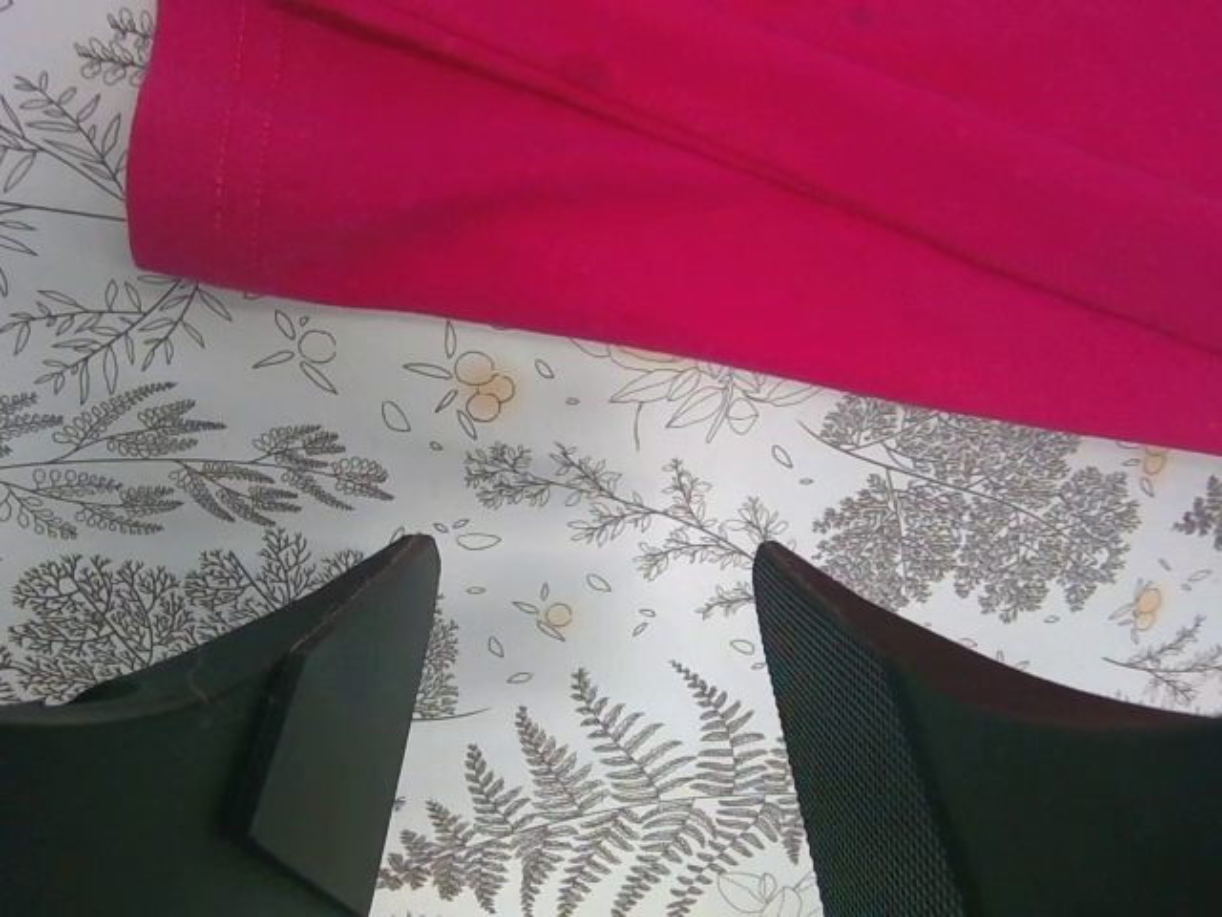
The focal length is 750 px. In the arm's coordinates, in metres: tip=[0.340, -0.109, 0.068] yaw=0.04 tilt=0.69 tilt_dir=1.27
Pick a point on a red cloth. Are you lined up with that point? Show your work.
Red cloth: at (948, 205)
Where the gripper would land if lowered straight down: (540, 490)
Error right in the image: about 0.108 m
Error up in the image: about 0.074 m
Image right, in the arm's axes = (cos(yaw), sin(yaw)) = (cos(0.04), sin(0.04)) = (0.999, 0.040)
Image up, in the arm's axes = (-sin(yaw), cos(yaw)) = (-0.040, 0.999)
Move = error right * image right + error up * image up = 0.108 * (0.999, 0.040) + 0.074 * (-0.040, 0.999) = (0.105, 0.078) m
New position = tip + move = (0.340, -0.109) + (0.105, 0.078) = (0.445, -0.031) m
Length of the move = sqrt(0.105^2 + 0.078^2) = 0.131 m
Lined up (within 0.02 m)? 0.131 >= 0.02, so no
